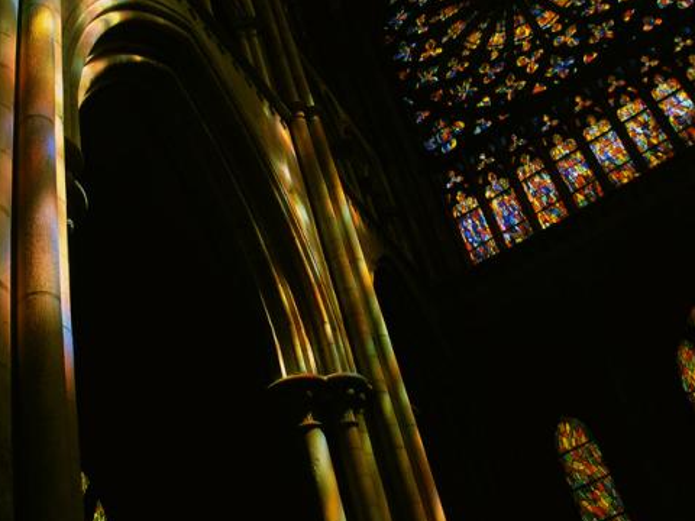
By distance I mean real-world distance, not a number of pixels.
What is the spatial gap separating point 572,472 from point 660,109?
4.23m

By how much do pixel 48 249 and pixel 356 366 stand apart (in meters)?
3.55

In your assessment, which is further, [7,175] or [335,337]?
[335,337]

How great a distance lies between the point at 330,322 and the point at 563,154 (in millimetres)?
5969

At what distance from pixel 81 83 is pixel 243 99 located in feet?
6.87

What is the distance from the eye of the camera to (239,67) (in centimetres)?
709

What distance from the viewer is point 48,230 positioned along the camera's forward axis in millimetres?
2892

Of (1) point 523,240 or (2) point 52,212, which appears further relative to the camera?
(1) point 523,240

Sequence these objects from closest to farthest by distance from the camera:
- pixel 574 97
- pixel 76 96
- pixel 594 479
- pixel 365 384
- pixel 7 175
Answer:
pixel 7 175 < pixel 76 96 < pixel 365 384 < pixel 594 479 < pixel 574 97

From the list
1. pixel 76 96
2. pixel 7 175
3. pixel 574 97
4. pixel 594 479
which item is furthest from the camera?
pixel 574 97

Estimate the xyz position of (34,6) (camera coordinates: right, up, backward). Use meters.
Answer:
(-1.21, 0.98, -3.53)

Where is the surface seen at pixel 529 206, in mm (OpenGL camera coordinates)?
(2131, 642, -11060)

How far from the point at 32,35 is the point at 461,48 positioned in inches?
390

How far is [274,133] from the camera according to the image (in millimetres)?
7127

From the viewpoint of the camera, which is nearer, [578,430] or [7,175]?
[7,175]

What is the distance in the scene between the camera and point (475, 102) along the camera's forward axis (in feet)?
39.9

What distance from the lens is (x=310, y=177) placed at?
23.7 ft

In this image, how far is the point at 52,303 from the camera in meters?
2.73

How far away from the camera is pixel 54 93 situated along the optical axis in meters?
3.28

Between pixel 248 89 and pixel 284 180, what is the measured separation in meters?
0.90

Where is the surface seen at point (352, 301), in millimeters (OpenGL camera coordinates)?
(33, -285, -6510)

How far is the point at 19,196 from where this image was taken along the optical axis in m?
2.95

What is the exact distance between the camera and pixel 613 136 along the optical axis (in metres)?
10.9
